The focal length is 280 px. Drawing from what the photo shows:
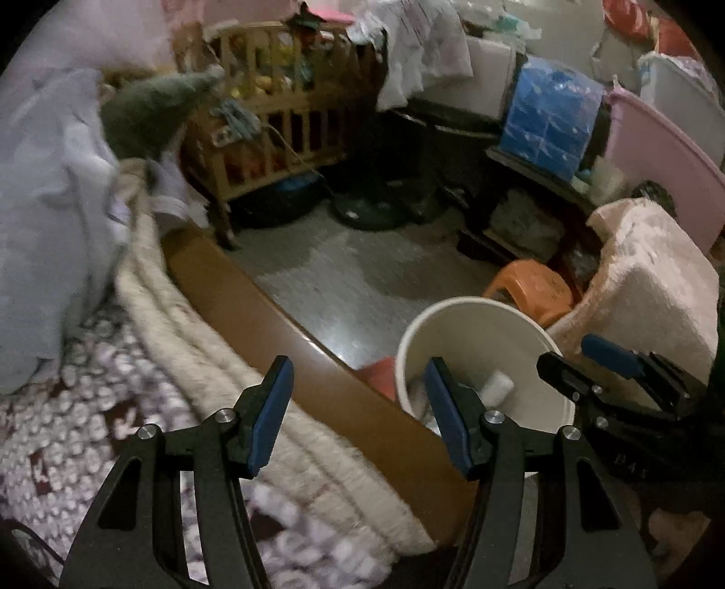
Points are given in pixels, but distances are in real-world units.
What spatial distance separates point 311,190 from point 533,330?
1003mm

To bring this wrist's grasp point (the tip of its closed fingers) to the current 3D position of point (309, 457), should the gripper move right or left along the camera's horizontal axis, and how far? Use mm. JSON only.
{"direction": "left", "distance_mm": 30}

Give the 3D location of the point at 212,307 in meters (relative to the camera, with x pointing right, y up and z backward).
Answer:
(-0.147, -0.011, -0.256)

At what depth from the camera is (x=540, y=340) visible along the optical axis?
0.36 metres

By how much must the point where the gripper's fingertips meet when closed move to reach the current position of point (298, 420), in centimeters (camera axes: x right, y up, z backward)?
(-3.9, -4.6, -3.6)

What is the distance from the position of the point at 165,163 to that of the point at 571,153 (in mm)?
994

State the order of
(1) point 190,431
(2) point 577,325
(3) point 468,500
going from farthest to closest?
(2) point 577,325
(3) point 468,500
(1) point 190,431

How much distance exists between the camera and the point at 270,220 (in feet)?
3.48

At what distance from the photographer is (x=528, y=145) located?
26.28 inches

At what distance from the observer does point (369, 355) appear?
2.466ft

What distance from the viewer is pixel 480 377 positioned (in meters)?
0.48

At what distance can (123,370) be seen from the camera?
0.620 feet

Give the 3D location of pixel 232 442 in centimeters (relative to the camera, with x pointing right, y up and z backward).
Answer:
(-3.8, -4.4, -7.0)

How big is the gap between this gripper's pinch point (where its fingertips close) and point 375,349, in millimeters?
645

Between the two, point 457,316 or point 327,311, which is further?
point 327,311

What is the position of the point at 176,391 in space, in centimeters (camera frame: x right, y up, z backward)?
(-13.4, -7.0, -16.6)

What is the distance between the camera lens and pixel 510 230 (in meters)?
0.88

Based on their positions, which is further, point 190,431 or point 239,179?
point 239,179

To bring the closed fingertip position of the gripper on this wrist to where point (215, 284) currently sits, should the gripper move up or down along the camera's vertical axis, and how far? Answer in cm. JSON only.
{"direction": "up", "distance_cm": 4.9}

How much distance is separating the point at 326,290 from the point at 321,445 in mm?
752

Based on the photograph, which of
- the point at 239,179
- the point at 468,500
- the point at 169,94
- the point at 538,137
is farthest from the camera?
the point at 239,179

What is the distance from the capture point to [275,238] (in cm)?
105.7

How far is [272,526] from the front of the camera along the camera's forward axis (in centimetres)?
12.4

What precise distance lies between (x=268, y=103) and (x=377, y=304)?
783 millimetres

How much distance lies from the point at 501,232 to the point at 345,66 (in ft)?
2.94

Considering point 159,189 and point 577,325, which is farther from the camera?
point 577,325

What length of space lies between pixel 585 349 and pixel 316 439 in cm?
21.2
